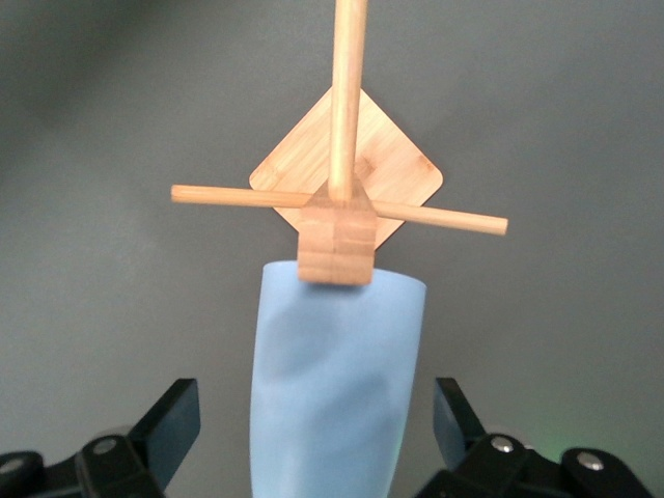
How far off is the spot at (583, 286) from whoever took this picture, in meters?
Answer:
Approximately 0.483 m.
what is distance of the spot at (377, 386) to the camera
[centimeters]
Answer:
15.8 cm from the camera.
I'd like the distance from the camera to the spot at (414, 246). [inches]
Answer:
18.8 in, roughly.
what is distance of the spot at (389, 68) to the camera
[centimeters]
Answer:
Around 43.6 cm.
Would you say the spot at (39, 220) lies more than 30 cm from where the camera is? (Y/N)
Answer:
Y
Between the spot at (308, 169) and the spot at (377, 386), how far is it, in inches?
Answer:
The distance is about 12.9 in.
